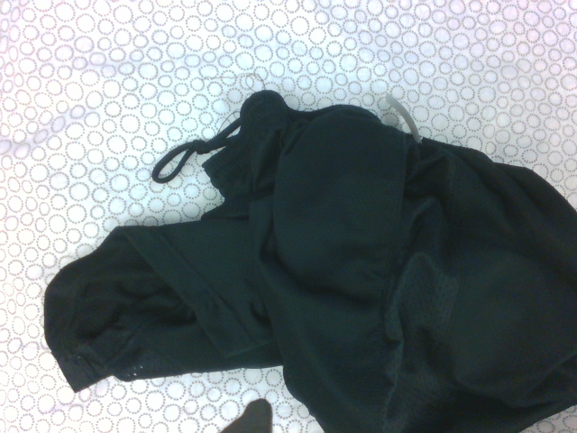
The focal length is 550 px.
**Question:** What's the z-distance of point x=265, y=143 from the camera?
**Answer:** 44 centimeters

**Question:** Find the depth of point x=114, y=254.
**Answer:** 45 centimeters

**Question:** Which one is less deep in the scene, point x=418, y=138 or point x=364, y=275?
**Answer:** point x=364, y=275

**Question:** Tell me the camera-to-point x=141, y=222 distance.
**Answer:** 48 centimeters

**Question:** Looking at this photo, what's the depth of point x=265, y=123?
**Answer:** 44 centimeters

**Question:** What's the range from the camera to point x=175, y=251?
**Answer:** 44 centimeters

